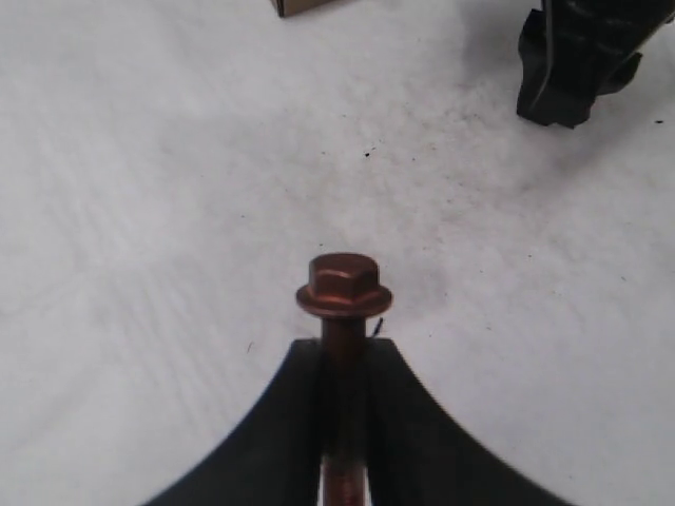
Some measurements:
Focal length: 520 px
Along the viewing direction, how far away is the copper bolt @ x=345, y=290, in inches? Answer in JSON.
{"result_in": 4.0}

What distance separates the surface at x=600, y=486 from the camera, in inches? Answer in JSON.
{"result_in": 10.2}

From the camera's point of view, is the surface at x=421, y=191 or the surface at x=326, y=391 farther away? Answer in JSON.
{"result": "surface at x=421, y=191"}

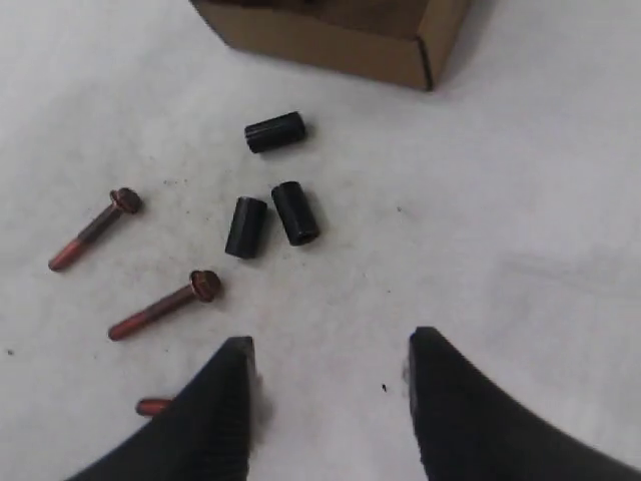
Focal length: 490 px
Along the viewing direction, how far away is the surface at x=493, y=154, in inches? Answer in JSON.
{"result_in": 10.2}

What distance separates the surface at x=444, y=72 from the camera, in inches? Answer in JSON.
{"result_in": 11.2}

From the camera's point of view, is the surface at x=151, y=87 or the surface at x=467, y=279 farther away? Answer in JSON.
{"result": "surface at x=151, y=87"}

